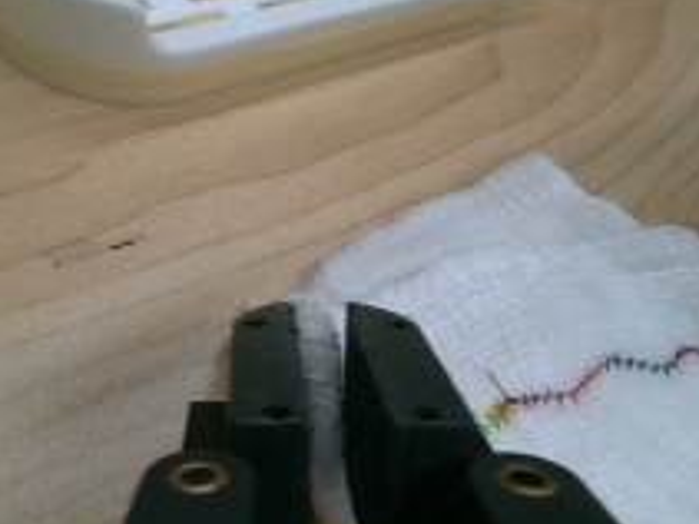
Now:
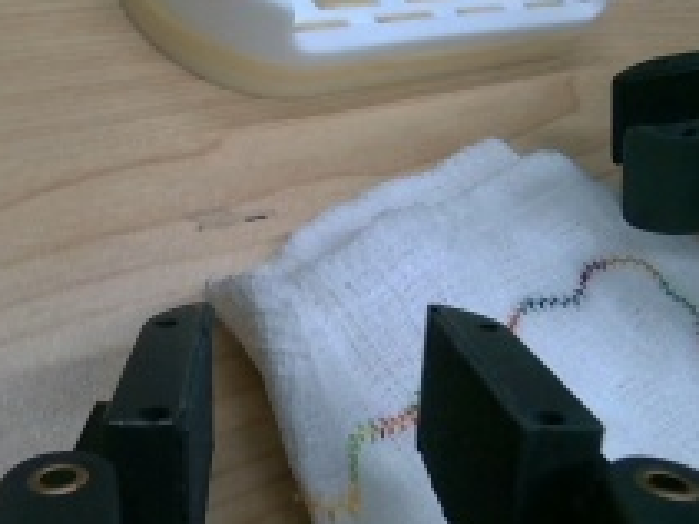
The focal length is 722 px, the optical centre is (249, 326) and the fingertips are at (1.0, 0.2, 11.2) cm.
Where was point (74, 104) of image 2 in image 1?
out of view
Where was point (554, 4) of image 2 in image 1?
out of view
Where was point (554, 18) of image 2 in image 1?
out of view
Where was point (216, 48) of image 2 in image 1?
[71, 60]
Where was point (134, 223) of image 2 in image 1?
out of view
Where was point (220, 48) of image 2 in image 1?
[75, 60]
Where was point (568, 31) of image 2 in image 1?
out of view
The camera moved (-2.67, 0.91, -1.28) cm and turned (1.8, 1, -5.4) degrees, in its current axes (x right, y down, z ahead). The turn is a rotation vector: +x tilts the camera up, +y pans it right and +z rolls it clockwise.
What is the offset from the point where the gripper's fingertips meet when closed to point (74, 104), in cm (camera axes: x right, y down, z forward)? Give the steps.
In image 1: out of view, so can't triangulate
Depth ~ 15.1 cm
Right of the camera = (x - centre x) * depth / focal length = (74 - 249) * 15.1 / 722 = -3.7 cm
Down from the camera = (y - centre y) * depth / focal length = (104 - 326) * 15.1 / 722 = -4.6 cm
Offset = (right, down, depth) - fingertips = (-3.7, -4.6, 15.1) - (1.0, 0.2, 11.2) = (-4.7, -4.8, 3.9) cm
Is that point where the fingertips would close? no
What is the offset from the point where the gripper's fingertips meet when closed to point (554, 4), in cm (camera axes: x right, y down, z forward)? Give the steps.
In image 1: out of view, so can't triangulate
Depth ~ 22.4 cm
Right of the camera ~ 9.6 cm
Down from the camera ~ -10.1 cm
Offset = (right, down, depth) - fingertips = (9.6, -10.1, 22.4) - (1.0, 0.2, 11.2) = (8.6, -10.3, 11.2) cm
Is that point where the fingertips would close? no
